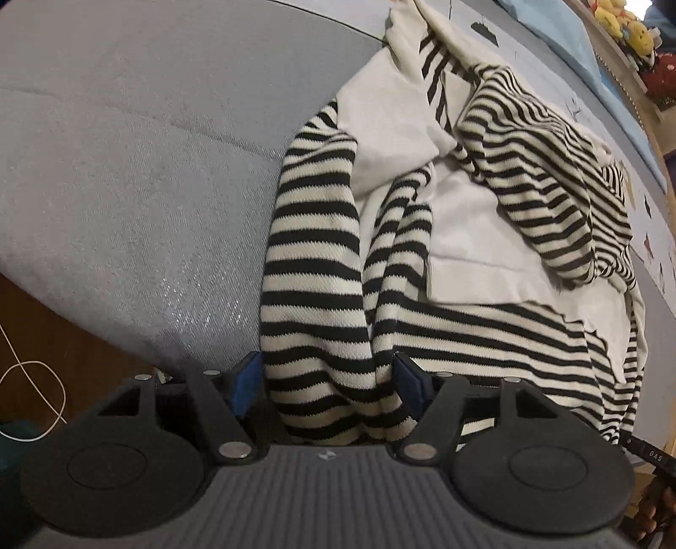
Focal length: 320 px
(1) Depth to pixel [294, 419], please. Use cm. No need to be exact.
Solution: Approximately 16 centimetres.
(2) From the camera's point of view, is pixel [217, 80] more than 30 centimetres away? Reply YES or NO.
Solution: NO
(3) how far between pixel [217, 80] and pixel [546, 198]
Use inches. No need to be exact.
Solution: Close to 12 inches.
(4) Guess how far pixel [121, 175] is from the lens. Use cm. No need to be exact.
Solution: 17 centimetres, roughly.
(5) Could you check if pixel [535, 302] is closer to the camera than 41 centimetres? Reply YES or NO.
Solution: YES
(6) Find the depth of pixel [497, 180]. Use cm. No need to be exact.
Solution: 24 centimetres from the camera.
